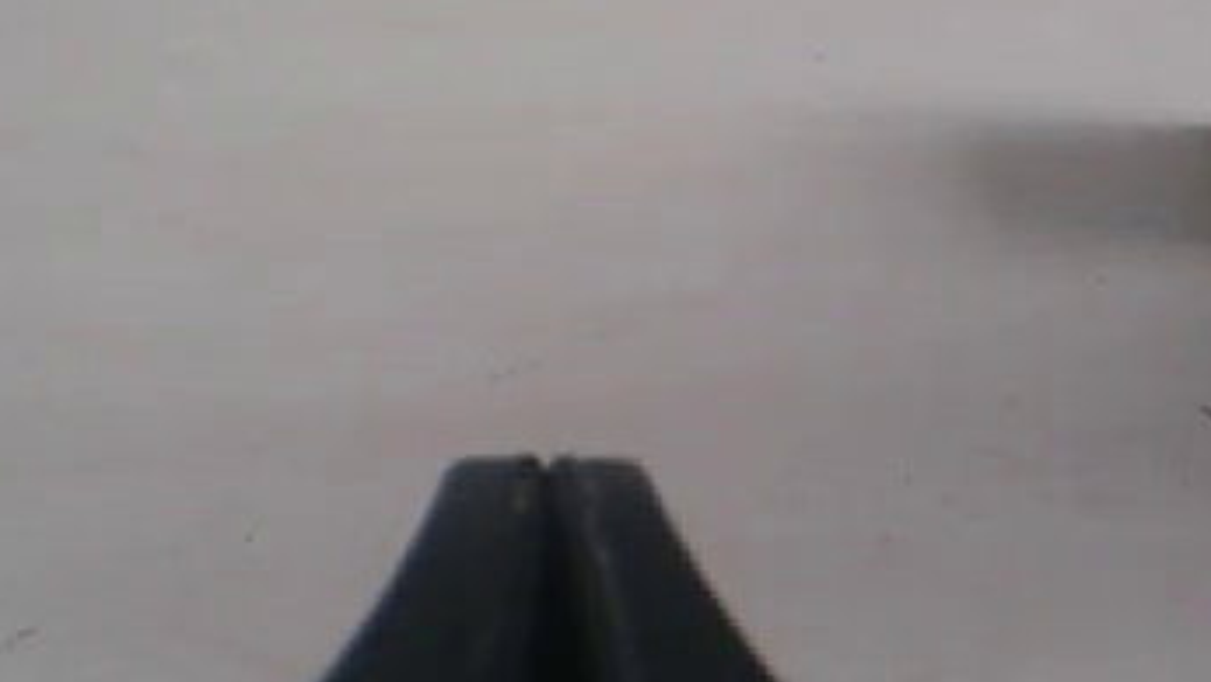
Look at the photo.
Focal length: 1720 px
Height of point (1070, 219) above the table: 0.0 in
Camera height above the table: 10.5 in
